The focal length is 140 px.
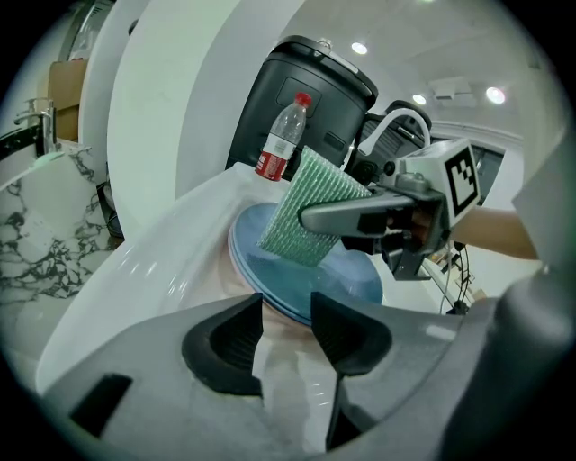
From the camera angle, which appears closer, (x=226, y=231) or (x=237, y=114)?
(x=226, y=231)

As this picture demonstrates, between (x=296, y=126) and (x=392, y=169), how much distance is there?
0.203 m

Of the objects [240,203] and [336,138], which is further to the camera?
[336,138]

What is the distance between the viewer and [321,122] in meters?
0.482

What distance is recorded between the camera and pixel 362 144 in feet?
0.792

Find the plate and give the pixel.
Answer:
[346, 275]

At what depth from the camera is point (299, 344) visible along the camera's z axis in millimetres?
118

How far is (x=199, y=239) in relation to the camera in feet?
0.453

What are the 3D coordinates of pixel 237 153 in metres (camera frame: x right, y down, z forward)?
(-0.220, -0.318, 0.524)

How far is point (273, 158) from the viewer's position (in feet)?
0.857

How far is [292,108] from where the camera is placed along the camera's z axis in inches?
8.58

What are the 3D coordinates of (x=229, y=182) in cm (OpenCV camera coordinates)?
(-12.1, -9.3, 26.2)

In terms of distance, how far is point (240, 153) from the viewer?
0.525 metres

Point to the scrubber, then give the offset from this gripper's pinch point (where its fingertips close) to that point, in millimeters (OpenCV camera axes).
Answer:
[293, 234], offset (-2, -46, 34)

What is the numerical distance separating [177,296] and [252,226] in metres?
0.121

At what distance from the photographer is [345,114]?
47.7 centimetres

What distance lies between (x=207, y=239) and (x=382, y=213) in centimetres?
18.0

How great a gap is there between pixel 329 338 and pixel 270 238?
4.21 inches

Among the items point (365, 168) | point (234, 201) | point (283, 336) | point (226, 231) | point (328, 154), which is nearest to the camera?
point (283, 336)
